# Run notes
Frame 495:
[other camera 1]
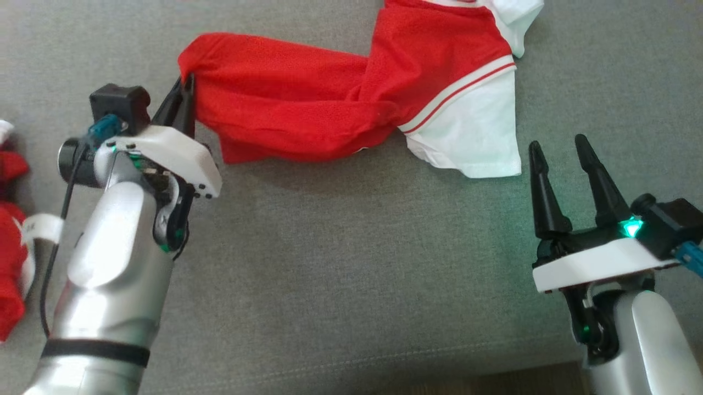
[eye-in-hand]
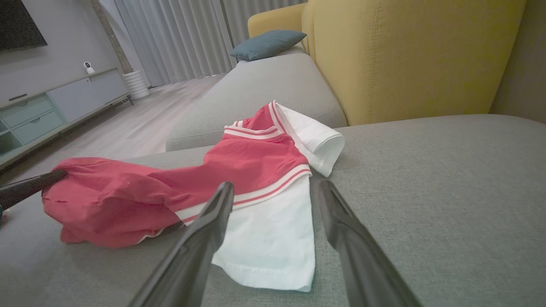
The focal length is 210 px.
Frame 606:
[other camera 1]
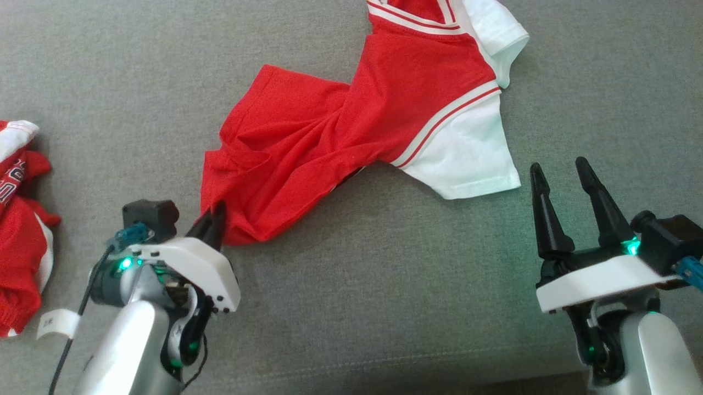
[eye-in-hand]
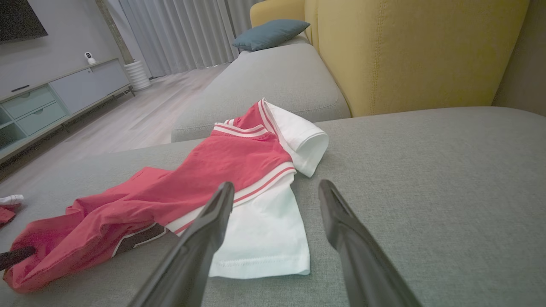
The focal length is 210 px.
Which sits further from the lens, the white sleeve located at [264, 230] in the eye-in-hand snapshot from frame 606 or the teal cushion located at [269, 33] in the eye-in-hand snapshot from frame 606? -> the teal cushion
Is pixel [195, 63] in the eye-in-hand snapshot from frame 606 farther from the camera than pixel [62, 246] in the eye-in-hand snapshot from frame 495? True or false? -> true
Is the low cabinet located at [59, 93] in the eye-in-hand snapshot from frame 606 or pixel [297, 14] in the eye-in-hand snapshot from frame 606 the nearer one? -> the low cabinet located at [59, 93] in the eye-in-hand snapshot from frame 606
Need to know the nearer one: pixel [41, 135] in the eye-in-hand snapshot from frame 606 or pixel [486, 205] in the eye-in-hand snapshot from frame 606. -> pixel [486, 205] in the eye-in-hand snapshot from frame 606
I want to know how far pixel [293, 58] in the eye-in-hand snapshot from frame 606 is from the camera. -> 101.6 centimeters
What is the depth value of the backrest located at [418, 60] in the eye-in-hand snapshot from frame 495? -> 41.1 centimeters
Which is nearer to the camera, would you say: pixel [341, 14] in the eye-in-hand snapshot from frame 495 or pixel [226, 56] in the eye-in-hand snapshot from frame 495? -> pixel [341, 14] in the eye-in-hand snapshot from frame 495
